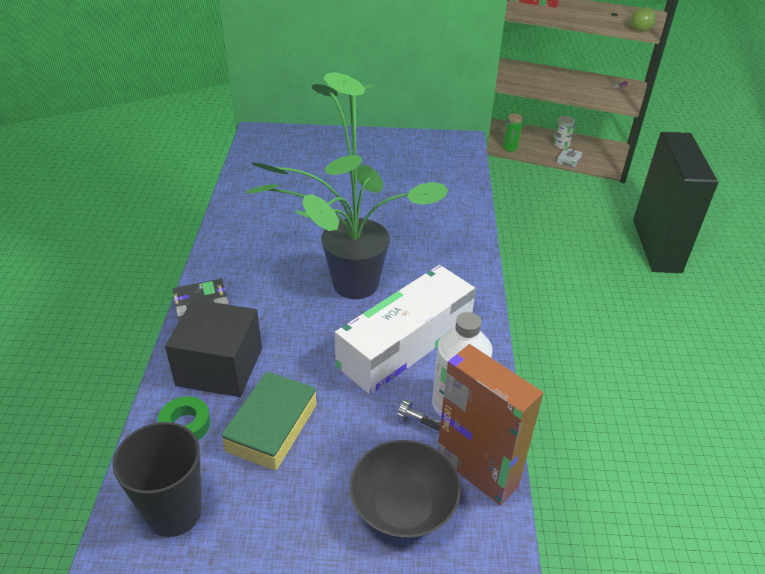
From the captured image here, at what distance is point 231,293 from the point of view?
110.6cm

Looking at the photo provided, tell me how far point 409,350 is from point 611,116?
8.061ft

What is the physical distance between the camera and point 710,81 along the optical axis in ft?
11.040

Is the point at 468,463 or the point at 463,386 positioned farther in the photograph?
the point at 468,463

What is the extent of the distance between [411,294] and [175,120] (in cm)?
228.3

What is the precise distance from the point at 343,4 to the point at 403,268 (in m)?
0.532

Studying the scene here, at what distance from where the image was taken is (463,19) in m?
1.341

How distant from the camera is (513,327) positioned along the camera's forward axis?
2122 millimetres

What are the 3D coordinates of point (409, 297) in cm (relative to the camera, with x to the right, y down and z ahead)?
(3.8, 1.4, 100.6)

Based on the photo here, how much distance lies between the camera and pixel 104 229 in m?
2.430

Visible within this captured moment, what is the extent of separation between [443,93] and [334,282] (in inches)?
21.58

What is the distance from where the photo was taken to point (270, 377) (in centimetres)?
93.5

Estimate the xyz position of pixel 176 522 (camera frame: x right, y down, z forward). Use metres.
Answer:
(-0.223, 0.255, 0.782)

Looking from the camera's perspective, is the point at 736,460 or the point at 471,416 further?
the point at 736,460

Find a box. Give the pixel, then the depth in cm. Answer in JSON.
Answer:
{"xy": [487, 422], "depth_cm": 77.9}

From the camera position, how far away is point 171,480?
32.92 inches

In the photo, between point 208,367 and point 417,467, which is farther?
point 208,367

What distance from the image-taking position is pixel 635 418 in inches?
74.07
